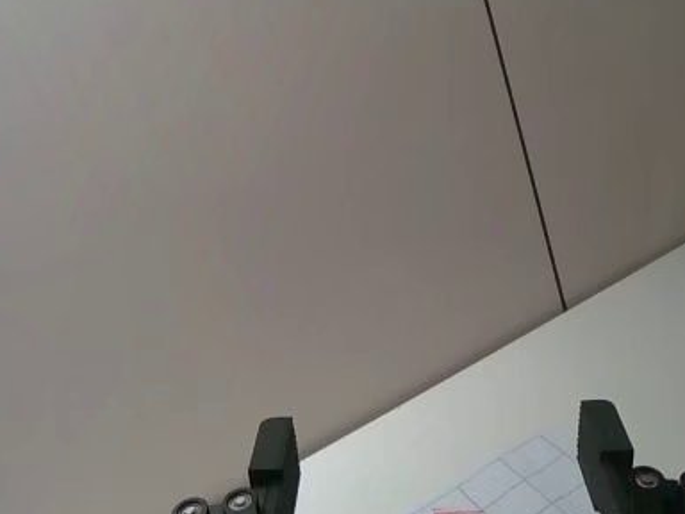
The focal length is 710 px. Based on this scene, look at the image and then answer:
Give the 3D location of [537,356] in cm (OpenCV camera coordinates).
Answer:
(18.2, 9.2, 65.2)

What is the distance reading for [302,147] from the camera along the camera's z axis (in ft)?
1.878

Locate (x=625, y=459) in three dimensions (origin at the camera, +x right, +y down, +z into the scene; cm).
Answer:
(6.7, 4.8, 16.5)

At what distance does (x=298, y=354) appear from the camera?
0.611m

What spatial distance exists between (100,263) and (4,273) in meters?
0.063

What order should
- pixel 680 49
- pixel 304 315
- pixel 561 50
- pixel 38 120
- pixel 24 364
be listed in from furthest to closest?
1. pixel 680 49
2. pixel 561 50
3. pixel 304 315
4. pixel 24 364
5. pixel 38 120

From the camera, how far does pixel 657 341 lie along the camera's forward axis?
0.612 meters

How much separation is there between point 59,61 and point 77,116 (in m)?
0.039

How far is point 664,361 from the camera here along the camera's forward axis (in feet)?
1.912

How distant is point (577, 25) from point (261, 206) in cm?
35.4

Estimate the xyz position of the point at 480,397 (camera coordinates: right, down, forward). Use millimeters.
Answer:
(122, 122, 622)

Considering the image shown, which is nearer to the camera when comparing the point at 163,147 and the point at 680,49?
the point at 163,147

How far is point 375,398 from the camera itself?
650 millimetres

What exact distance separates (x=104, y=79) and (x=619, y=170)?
19.84 inches

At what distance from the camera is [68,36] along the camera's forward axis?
49.1 centimetres

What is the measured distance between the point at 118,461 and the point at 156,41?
0.321m

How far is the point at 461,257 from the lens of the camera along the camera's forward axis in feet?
2.149

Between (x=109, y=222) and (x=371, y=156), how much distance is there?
215mm

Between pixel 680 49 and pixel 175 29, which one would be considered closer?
pixel 175 29

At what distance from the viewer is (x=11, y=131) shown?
49.2 centimetres

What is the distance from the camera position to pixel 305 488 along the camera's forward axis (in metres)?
0.586

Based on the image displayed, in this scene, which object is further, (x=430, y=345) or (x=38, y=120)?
(x=430, y=345)

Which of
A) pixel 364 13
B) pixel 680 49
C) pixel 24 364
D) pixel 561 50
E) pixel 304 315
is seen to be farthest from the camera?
pixel 680 49
